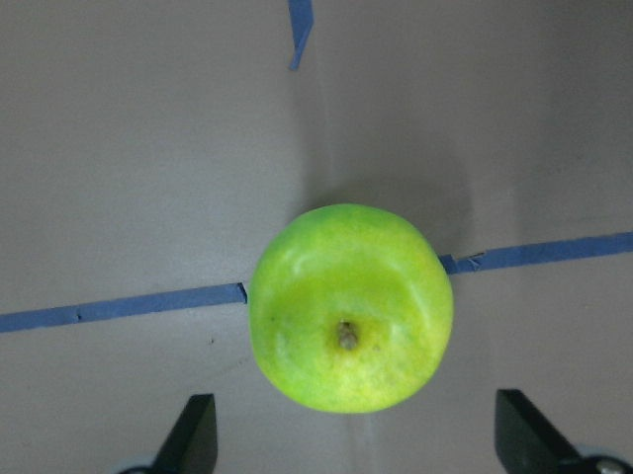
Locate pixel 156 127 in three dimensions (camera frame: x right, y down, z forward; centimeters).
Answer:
(-7.4, -5.0, 21.2)

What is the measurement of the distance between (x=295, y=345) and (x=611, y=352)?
164 millimetres

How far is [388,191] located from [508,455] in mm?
117

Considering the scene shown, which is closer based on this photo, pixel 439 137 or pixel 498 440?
pixel 498 440

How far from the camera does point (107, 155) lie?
0.216 metres

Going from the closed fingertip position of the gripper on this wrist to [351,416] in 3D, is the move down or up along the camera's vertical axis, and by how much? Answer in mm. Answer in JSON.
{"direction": "down", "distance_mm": 36}

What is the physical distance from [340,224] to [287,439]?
0.462ft

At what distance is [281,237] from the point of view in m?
0.170

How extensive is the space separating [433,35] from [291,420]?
0.653 ft

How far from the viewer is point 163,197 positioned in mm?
219

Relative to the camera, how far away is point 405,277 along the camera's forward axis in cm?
16.1

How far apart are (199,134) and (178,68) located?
1.18 inches

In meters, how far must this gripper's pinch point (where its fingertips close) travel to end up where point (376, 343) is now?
0.022

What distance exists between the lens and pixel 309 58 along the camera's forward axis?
201mm

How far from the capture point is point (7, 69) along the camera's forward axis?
21.0cm

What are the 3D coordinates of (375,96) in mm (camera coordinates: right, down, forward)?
(25, -62, 202)

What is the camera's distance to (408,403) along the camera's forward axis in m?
0.236

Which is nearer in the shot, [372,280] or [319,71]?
[372,280]

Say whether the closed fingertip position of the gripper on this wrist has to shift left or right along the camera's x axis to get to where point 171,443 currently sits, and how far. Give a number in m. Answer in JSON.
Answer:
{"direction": "left", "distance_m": 0.049}

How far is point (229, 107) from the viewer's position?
0.207m

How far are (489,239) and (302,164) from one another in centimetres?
9.3

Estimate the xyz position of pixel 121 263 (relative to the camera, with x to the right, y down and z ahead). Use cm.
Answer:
(-9.8, 1.3, 22.8)

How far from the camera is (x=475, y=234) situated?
8.41 inches

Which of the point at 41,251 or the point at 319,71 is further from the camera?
the point at 41,251

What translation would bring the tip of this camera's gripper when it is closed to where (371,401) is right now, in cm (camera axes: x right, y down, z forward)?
(0.7, 0.2, 0.6)

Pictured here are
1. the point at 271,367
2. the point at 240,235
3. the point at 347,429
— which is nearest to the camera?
the point at 271,367

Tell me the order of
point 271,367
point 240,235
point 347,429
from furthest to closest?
point 347,429, point 240,235, point 271,367
